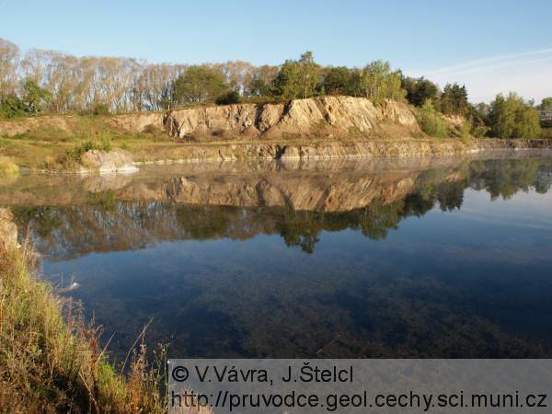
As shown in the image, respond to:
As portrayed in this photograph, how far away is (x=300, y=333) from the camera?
7750mm

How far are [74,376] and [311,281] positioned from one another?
671 centimetres

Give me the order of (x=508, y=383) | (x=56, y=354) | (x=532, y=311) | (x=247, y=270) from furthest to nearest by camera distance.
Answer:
(x=247, y=270)
(x=532, y=311)
(x=508, y=383)
(x=56, y=354)

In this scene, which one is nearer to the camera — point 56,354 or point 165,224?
point 56,354

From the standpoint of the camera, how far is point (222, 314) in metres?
8.77

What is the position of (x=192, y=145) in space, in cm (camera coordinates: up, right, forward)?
(901, -1226, 5994)

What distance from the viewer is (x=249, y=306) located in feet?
29.9

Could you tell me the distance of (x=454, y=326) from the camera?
8.00m

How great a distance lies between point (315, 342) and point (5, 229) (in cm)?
1020

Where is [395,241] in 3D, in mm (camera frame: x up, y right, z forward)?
(-1233, 4257, 14539)

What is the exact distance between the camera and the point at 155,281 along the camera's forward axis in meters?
11.0

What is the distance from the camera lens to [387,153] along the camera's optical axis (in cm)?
6662

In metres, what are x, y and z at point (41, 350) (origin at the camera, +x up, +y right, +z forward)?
(-1.97, -3.20, 5.57)

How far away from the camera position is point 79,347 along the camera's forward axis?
16.9 feet

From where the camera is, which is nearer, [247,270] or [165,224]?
[247,270]

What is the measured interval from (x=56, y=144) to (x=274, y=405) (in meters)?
51.3

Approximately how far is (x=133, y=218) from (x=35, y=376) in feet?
48.2

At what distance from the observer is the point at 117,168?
40781 millimetres

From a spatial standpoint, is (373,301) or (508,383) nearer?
(508,383)

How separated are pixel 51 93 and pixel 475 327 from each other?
81440 mm

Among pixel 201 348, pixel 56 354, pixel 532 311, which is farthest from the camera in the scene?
pixel 532 311

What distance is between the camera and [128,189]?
2759 cm

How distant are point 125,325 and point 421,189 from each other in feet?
77.0
